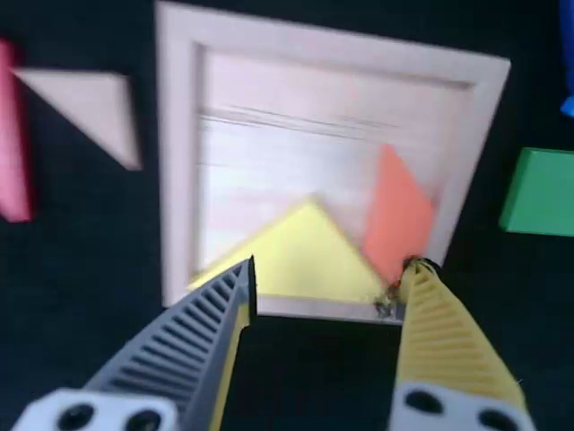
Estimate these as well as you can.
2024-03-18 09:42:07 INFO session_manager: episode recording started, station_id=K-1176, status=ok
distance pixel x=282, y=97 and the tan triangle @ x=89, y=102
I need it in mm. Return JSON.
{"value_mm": 69}
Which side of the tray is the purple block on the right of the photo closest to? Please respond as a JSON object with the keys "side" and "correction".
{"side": "right", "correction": "The block on the right of the photo is green, not purple."}
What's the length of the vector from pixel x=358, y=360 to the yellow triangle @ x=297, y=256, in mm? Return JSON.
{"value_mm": 68}
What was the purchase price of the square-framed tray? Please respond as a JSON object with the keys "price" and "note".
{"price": null, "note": "The price of the tray cannot be determined from the photo."}
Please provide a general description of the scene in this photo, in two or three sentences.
A pale, square-framed tray rests on a dark surface, with a yellow triangle and an orange-red flat piece inside it. Other coloured pieces lie around the tray, including a tan triangle on the left and a green block on the right. Two gripper fingers extend into view from the bottom edge.
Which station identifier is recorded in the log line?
The recorded station identifier is K-1176.
